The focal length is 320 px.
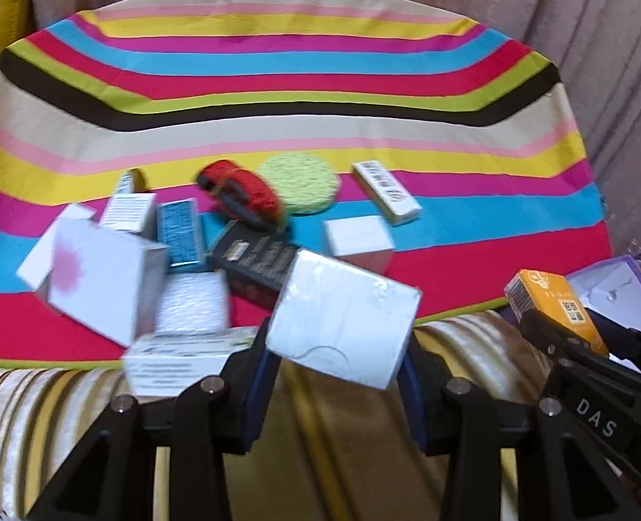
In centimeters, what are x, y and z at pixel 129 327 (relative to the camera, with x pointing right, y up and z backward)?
(-11.8, -4.2, -16.7)

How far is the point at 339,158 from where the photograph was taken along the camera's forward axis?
1.110 feet

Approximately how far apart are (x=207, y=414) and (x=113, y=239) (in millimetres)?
148

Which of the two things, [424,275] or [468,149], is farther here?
[468,149]

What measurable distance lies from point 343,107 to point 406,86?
0.167 metres

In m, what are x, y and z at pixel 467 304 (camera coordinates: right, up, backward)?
(0.123, -0.038, -0.246)

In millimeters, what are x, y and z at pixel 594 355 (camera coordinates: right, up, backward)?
(115, -43, -92)

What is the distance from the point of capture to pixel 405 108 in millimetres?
445

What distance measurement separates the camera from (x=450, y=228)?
296 millimetres

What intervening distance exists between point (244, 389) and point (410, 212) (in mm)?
238

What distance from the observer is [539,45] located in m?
0.462

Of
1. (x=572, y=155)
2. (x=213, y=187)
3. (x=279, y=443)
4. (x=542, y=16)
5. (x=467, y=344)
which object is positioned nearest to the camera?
(x=279, y=443)

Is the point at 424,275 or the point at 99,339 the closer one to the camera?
the point at 99,339

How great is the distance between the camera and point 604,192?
71.3cm

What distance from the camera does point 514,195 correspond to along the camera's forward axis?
1.142ft

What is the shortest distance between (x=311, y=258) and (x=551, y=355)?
0.395 ft

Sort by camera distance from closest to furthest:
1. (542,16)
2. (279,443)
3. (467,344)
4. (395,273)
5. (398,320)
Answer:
(398,320) → (279,443) → (467,344) → (395,273) → (542,16)

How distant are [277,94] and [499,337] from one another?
0.422 m

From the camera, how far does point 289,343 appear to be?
0.090m

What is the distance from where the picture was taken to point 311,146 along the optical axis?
347 mm

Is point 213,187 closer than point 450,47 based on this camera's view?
Yes

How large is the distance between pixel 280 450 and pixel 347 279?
0.087 meters

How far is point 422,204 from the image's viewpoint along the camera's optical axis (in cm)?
31.1
